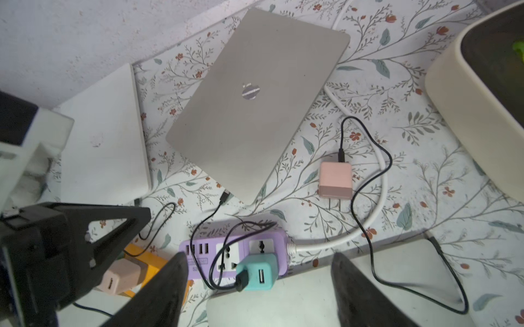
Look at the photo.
Taken left-right from the claw, the laptop near (235, 126) is located 1.7 in to the left.
The z-distance from the camera to the purple power strip is 10.5 in.
Laterally, the purple power strip lies away from the gripper tips by 3.1 in to the left.
Laterally, the pink charger lies away from the gripper tips by 3.9 in to the right.
